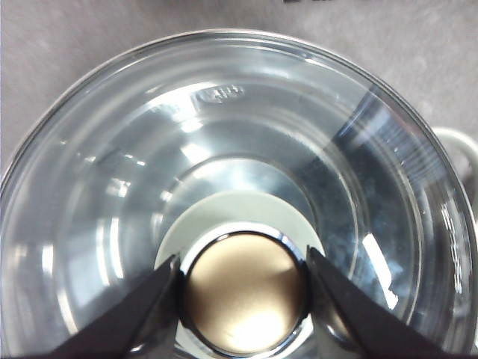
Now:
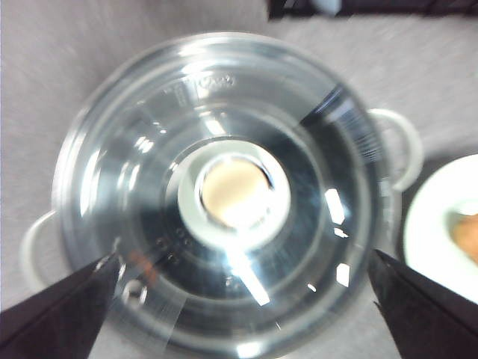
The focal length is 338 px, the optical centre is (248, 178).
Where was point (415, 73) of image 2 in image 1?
[465, 64]
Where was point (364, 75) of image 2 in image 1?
[403, 67]
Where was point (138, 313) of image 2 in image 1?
out of view
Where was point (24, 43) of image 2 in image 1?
out of view
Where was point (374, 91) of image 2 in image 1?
[414, 87]
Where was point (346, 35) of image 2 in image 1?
[380, 17]
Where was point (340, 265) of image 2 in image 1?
hidden
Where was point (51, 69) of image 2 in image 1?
[20, 67]
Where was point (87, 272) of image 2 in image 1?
on the gripper
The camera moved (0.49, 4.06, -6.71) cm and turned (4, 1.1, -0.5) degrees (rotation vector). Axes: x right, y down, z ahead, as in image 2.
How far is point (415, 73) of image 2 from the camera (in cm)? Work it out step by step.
In image 1: (465, 64)
Lens distortion: small
Corrected for the turn = (465, 64) rotated by (-4, -1.1, 0.5) degrees = (453, 93)
Disparity in x = 453 - 415 = 38 px
Pixels from centre = 453 - 248 = 205 px
Depth = (focal length * move right - pixels from centre * move ahead) / disparity = (338 * 0.49 - 205 * (-6.71)) / 38 = (165.62 - (-1375.55)) / 38 = 1541.17 / 38 = 40.6 cm
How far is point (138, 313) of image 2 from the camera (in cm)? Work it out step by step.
In image 1: out of view, so can't triangulate
Estimated depth ≈ 24.9 cm
